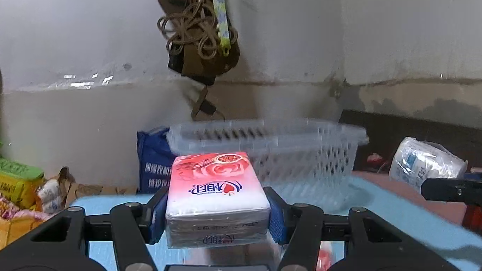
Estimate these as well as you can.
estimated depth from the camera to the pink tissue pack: 12.6 cm
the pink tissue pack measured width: 4.8 cm
